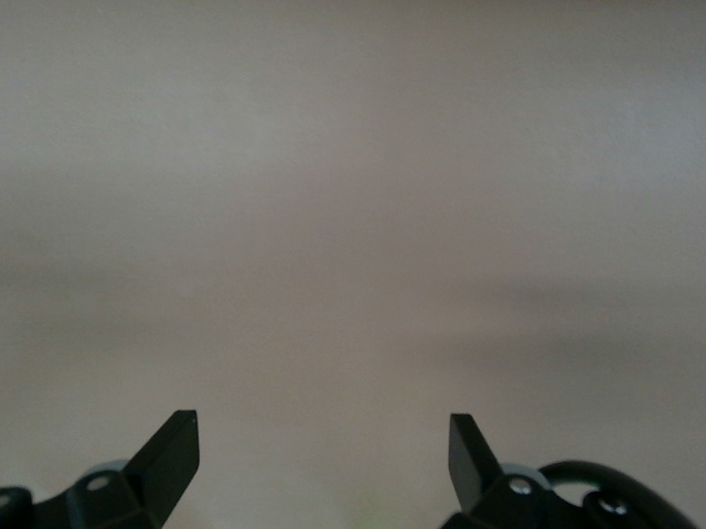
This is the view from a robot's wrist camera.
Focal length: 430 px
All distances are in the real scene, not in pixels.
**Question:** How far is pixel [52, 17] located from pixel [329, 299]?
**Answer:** The straight-line distance between pixel [52, 17] and pixel [329, 299] is 508 millimeters.

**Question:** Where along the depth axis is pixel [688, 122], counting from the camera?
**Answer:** The camera sees pixel [688, 122] at a depth of 520 millimeters.

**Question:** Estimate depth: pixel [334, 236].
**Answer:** From the viewpoint of this photo, pixel [334, 236] is 572 millimeters away.

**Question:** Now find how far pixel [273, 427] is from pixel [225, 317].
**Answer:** The real-world distance between pixel [225, 317] and pixel [273, 427] is approximately 179 millimeters.

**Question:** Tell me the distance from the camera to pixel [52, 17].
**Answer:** The scene depth at pixel [52, 17] is 542 millimeters.

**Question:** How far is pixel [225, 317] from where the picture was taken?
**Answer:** The camera sees pixel [225, 317] at a depth of 604 millimeters.

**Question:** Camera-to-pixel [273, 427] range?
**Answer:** The z-distance from the camera to pixel [273, 427] is 631 millimeters.

